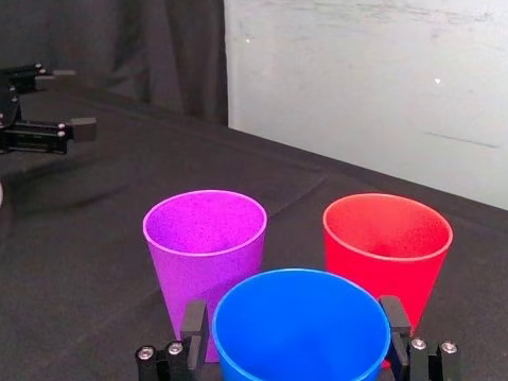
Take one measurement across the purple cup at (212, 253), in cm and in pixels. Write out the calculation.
Real size ≈ 5.7 cm
Opposite edges: (155, 271), (263, 239)
Size in pixels = √((263 − 155)² + (271 − 239)²) = 113 px
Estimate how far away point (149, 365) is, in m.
0.148
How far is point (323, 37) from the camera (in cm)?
76.8
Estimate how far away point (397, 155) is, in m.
0.755
